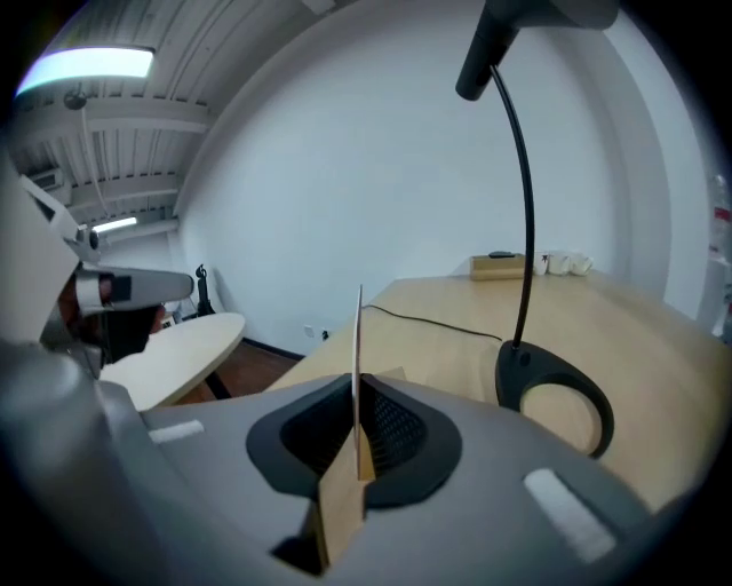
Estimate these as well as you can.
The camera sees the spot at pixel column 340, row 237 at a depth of 94.3 cm.
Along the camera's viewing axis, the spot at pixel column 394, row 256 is 84.4 cm out.
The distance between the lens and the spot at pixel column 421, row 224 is 73.7 cm.
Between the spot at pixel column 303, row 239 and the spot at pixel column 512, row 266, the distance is 111.8 cm.
